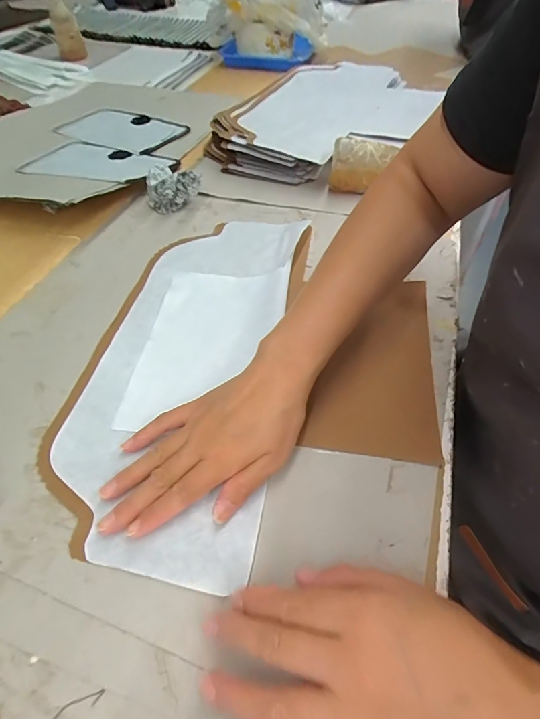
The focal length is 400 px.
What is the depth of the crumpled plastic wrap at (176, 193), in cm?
57.7
